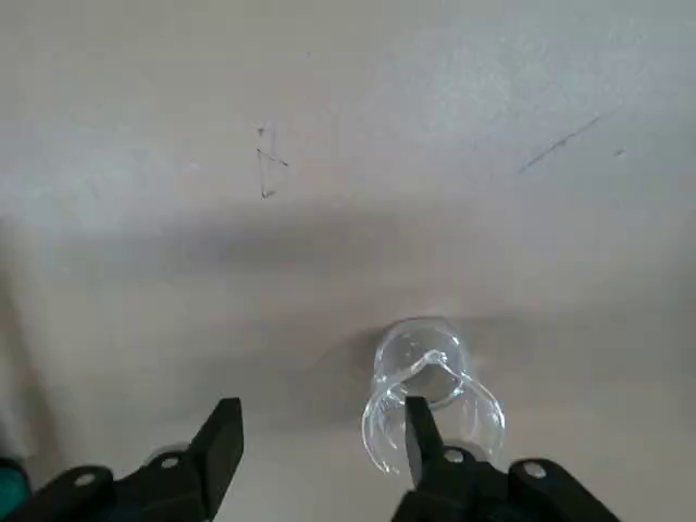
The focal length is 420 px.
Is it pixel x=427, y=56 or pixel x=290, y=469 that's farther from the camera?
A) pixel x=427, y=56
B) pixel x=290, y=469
B
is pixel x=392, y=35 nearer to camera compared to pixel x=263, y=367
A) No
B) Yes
B
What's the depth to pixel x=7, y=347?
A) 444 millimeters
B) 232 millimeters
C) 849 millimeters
B
